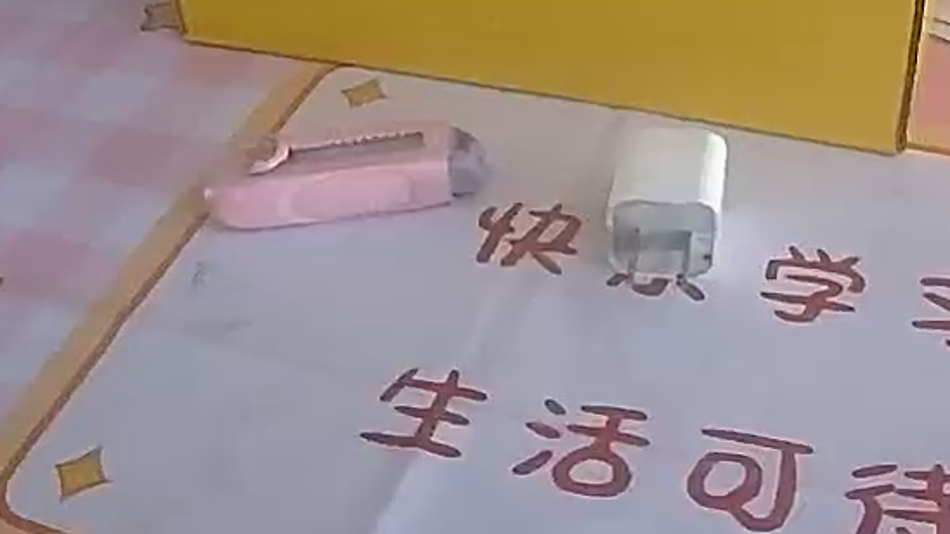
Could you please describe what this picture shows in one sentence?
A pink utility knife and a white charger plug lie on a pale printed mat with reddish-brown Chinese characters, in front of a yellow box-like object.
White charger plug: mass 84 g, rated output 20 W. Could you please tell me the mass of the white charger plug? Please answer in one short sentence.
The white charger plug has a mass of 84 g.
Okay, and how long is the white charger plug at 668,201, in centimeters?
4.0
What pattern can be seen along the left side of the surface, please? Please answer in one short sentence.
It has a pink and white checked pattern.
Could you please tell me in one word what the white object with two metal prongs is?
Charger
